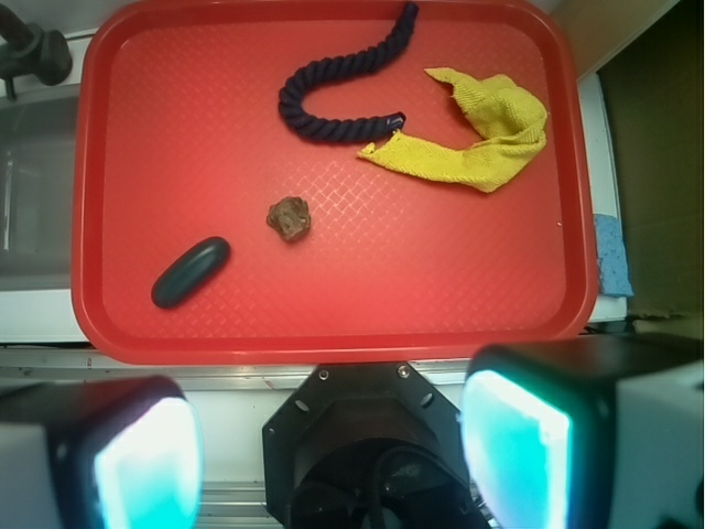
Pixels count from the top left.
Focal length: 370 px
1. From this vantage point, how far off is the surface at <174, 50>?
About 303 millimetres.
2. What distance separates the surface at <304, 235> from the camera?
About 290 millimetres.
3. What's the depth to the surface at <379, 79>?
About 302 millimetres.
4. Let me know the depth of the surface at <518, 300>.
About 289 millimetres.
